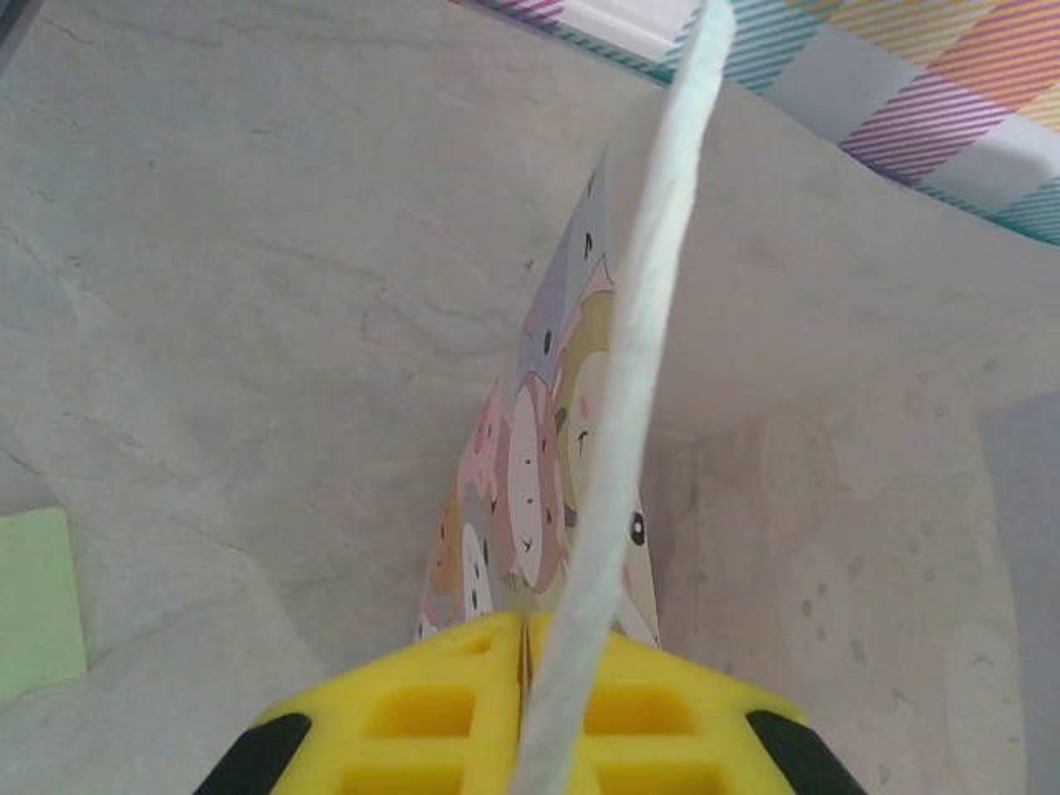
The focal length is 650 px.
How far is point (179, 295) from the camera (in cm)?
35.3
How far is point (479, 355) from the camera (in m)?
0.40
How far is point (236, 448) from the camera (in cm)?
34.1
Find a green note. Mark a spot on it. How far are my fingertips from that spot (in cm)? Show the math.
Where the fingertips would meet: pixel (526, 645), depth ≈ 9.3 cm
Green note: pixel (42, 645), depth ≈ 29.0 cm
Forward = object depth - fingertip depth = 29.0 - 9.3 = 19.7 cm
Right of the fingertips ≈ -21.7 cm
Down from the fingertips ≈ 7.6 cm
Straight-line distance = sqrt(forward^2 + right^2 + down^2) = sqrt(19.7^2 + (-21.7)^2 + 7.6^2) = 30.3 cm
